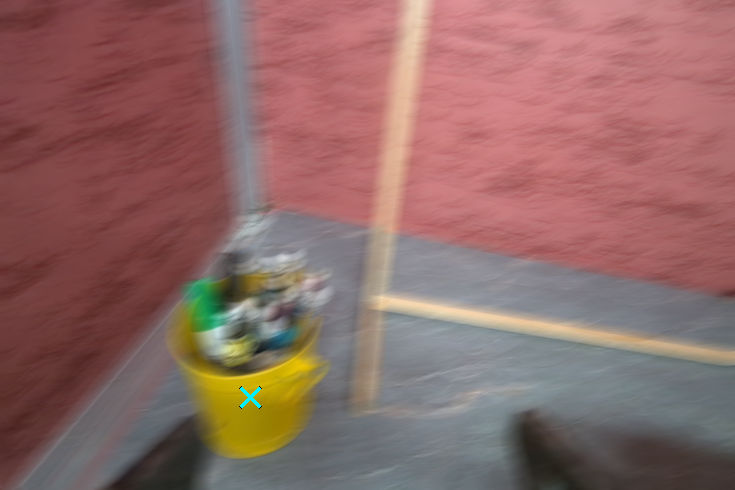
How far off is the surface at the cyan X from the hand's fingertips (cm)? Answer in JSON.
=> {"result_cm": 14.6}
